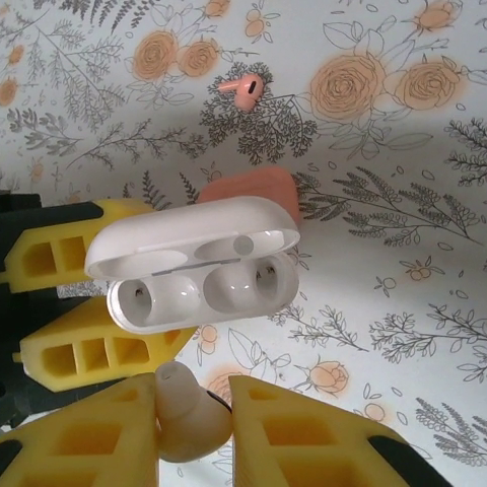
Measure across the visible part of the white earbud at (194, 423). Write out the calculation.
Physical span ≈ 1.8 cm
Endpoints: (190, 371), (197, 459)
Span in pixels = √((197 - 190)² + (459 - 371)²) = 88 px
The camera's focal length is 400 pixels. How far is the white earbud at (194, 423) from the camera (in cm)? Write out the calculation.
Depth = focal length · physical span / span in pixels = 400 · 1.8 / 88 = 8.2 cm
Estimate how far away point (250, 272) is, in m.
0.123
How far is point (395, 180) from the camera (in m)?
0.206
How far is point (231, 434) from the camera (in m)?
0.085
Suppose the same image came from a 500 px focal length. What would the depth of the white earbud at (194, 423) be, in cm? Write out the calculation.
Depth = focal length · physical span / span in pixels = 500 · 1.8 / 88 = 10.2 cm
